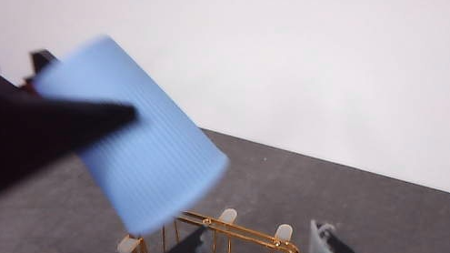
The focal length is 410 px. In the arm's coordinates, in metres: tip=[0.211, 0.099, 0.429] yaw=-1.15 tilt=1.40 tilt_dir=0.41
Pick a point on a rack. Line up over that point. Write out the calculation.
Rack: at (242, 231)
Spot straight below the gripper: below the picture
Error right in the picture ≈ -0.010 m
Error up in the picture ≈ 0.264 m
Picture right, in the arm's axes = (cos(yaw), sin(yaw)) = (cos(-1.15), sin(-1.15)) = (0.408, -0.913)
Picture up, in the arm's axes = (-sin(yaw), cos(yaw)) = (0.913, 0.408)
Move = error right · picture right + error up · picture up = -0.010 · (0.408, -0.913) + 0.264 · (0.913, 0.408) = (0.237, 0.117) m
Target = tip + move = (0.211, 0.099) + (0.237, 0.117) = (0.448, 0.216) m
Distance to move = √(0.237² + 0.117²) = 0.264 m
Already lined up (within 0.02 m)? 0.264 ≥ 0.02, so no
